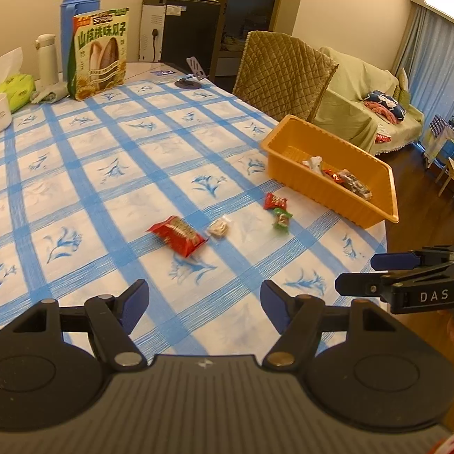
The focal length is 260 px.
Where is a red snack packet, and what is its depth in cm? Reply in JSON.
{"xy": [173, 231], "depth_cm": 31.0}
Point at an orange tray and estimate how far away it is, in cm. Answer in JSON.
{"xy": [294, 140], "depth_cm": 54.8}
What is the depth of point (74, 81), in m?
0.549
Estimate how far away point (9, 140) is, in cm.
44.8
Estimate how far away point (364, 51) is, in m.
2.169
